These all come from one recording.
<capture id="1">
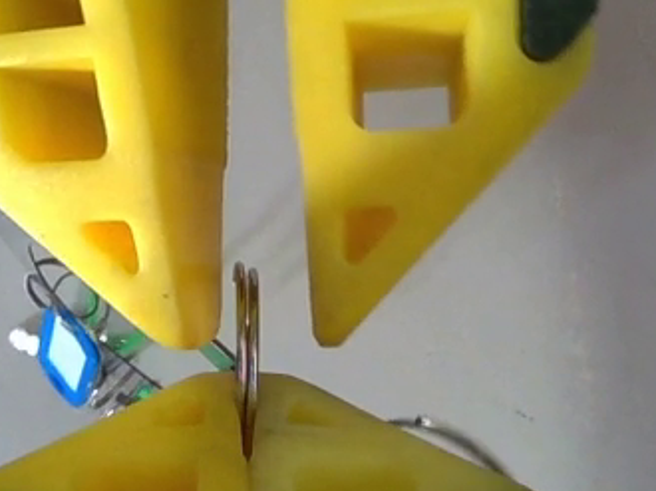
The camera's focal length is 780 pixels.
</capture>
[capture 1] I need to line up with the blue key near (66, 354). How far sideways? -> For the blue key near (66, 354): 64 mm to the left.
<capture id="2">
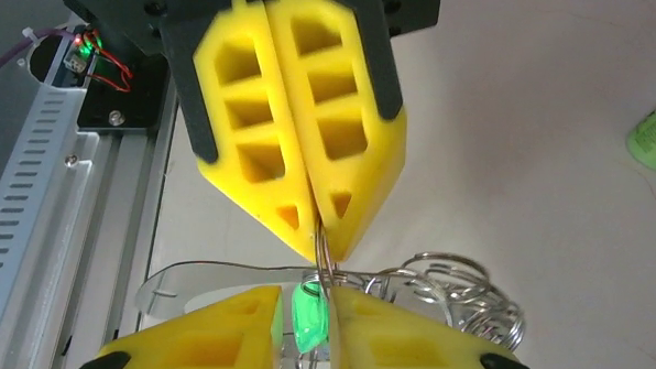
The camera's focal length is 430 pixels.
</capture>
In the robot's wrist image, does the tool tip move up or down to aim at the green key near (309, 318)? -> Down, in its own frame.
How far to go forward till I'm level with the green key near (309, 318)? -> Estimated 17 mm.
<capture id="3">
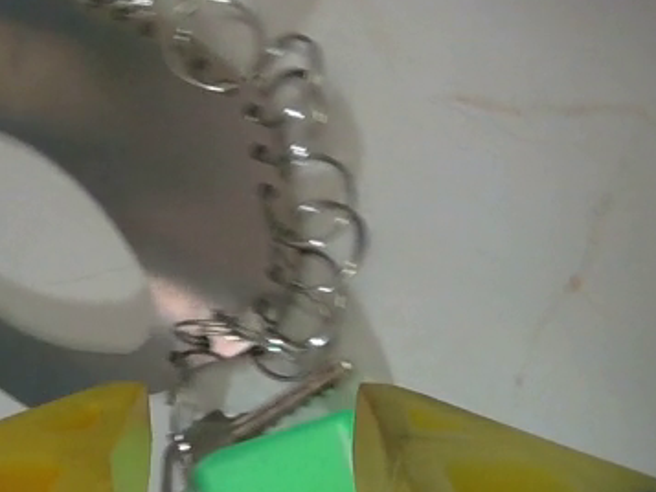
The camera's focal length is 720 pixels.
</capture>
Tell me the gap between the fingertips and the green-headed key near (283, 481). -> Around 69 mm, I'd say.
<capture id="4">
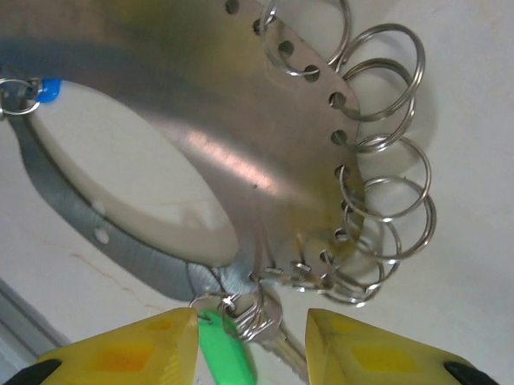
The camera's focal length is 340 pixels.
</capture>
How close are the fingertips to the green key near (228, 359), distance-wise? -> It's 56 mm.
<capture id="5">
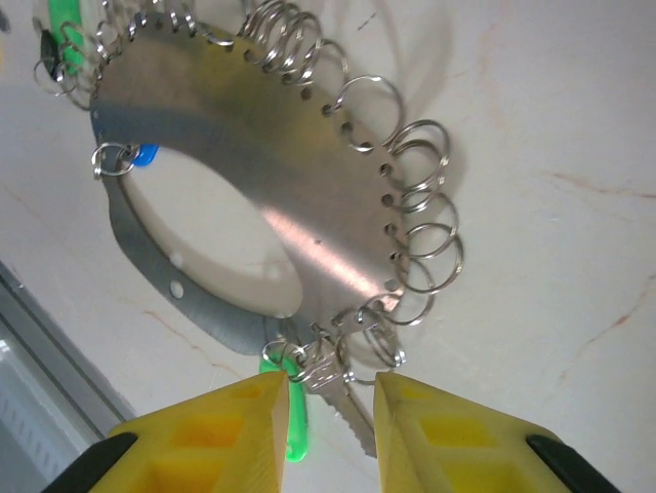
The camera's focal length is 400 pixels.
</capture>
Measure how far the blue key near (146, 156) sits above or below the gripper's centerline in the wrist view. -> 26 mm up in the tool frame.
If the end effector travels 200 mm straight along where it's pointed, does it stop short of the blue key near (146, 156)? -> No.
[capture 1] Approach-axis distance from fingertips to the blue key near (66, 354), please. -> Around 147 mm to go.
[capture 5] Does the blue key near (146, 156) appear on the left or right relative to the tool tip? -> I'd say left.
